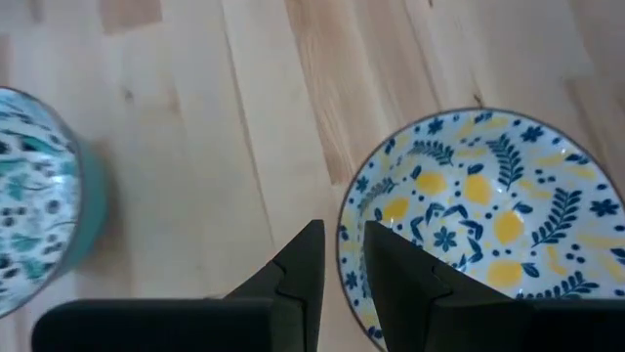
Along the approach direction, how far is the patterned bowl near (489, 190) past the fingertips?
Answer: About 6.4 cm.
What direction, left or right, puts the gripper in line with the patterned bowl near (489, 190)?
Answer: Right.
